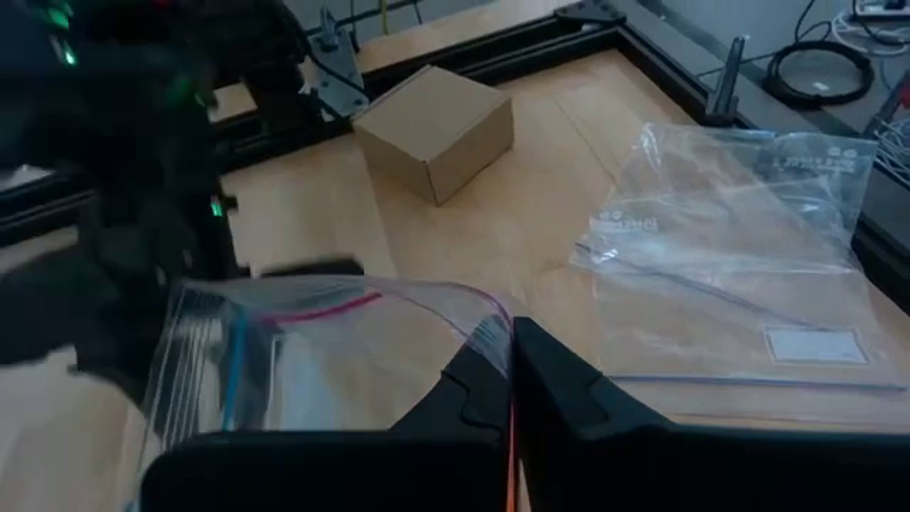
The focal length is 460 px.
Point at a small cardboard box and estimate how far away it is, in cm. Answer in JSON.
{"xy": [434, 130], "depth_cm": 39.2}
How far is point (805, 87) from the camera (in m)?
1.492
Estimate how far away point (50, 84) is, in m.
0.156
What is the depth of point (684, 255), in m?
0.334
